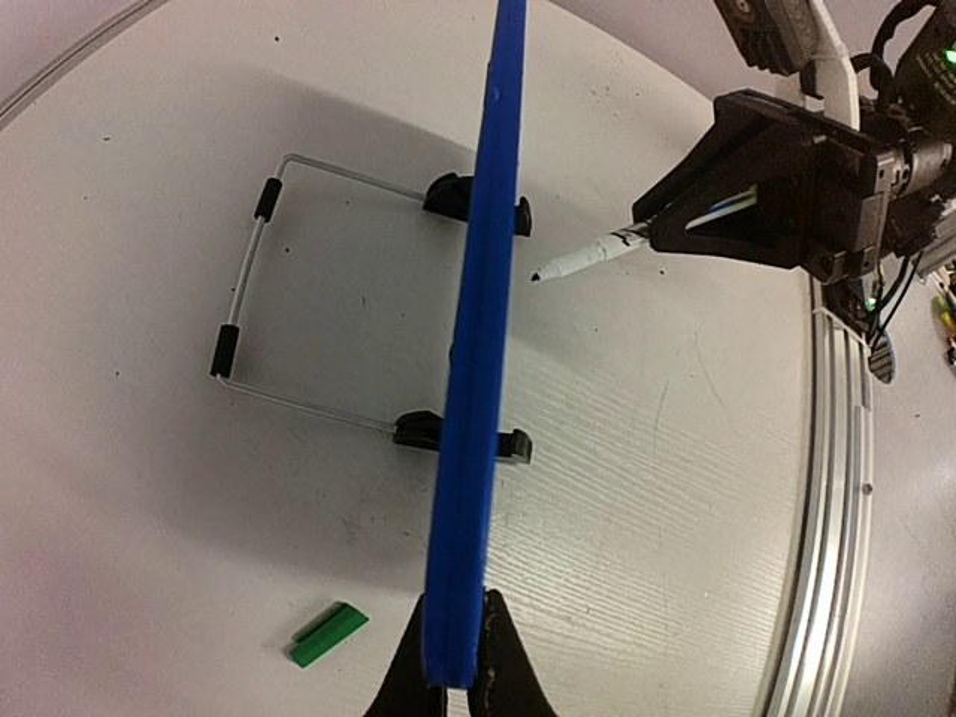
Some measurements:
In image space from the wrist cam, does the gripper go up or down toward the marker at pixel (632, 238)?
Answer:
Up.
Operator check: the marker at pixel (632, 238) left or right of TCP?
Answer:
Right.
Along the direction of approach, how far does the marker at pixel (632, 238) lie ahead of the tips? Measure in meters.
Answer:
0.138 m.
